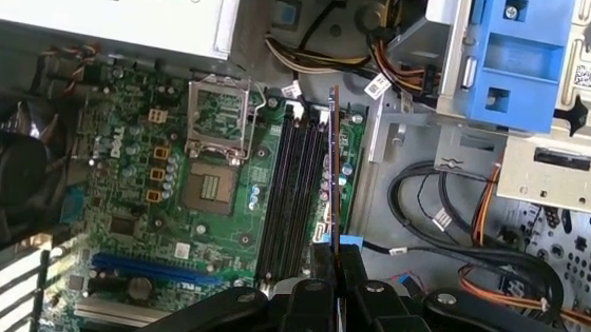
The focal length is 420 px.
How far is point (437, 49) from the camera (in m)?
0.27
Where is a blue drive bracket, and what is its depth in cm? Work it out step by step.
Pixel: (520, 20)
Endpoints: (469, 31), (565, 49)
Size in the image = sqrt((565 - 469)^2 + (49 - 31)^2) = 98 px
Physical size ≈ 4.5 cm
Depth = focal length * physical size / size in the image = 420 * 4.5 / 98 = 19.3 cm
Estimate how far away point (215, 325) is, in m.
0.09
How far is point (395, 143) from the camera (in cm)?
36.6
